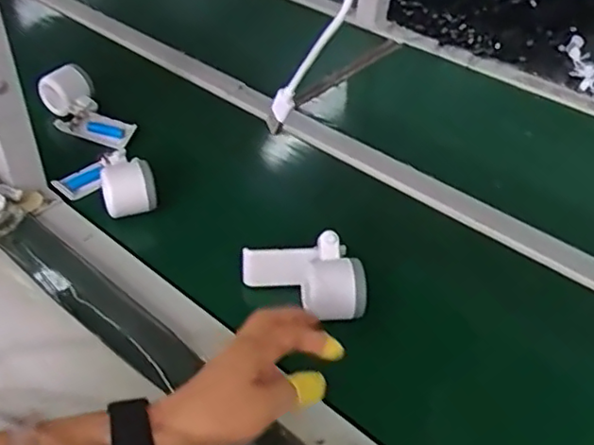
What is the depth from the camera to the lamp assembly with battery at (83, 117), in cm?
80.7
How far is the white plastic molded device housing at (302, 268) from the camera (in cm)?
60.8
